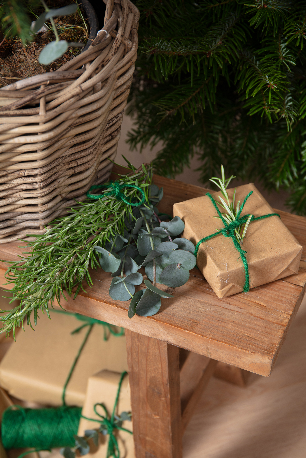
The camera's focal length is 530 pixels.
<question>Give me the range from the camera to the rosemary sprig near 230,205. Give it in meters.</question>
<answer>0.638 m.</answer>
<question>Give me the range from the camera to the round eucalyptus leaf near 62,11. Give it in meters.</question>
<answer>0.493 m.</answer>
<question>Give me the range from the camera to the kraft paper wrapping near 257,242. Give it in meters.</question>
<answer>0.613 m.</answer>
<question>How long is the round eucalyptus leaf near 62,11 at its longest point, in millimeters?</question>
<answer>30 mm.</answer>
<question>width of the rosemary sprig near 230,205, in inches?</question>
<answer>1.4 in.</answer>
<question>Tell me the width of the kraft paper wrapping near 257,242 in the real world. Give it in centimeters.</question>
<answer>12.3 cm.</answer>
